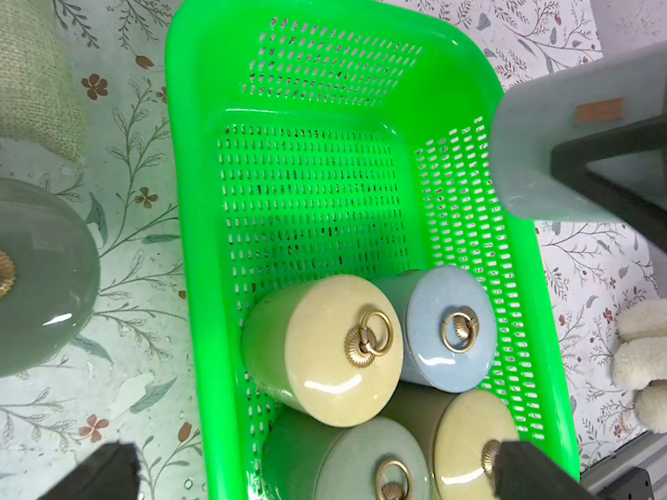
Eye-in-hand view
Would you need to slide right to line up with the tea canister near (587, 130)? Write 1 for yes and 0 for no. 1
How much reach is still needed along the approach axis to get level with the tea canister near (587, 130) in m? Round it. Reply in plain English. 0.12 m from the fingertips.
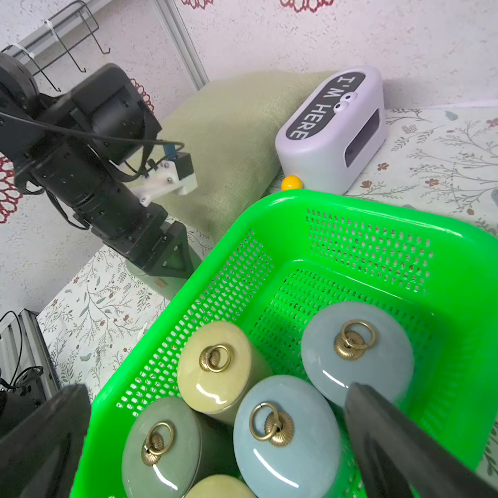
Would you need to slide right to line up with the bright green basket near (494, 276)? Write 1 for yes and 0 for no. 1
How much reach is still needed along the approach axis to get level with the bright green basket near (494, 276) in m? Round it. Reply in plain English. 0.11 m from the fingertips.
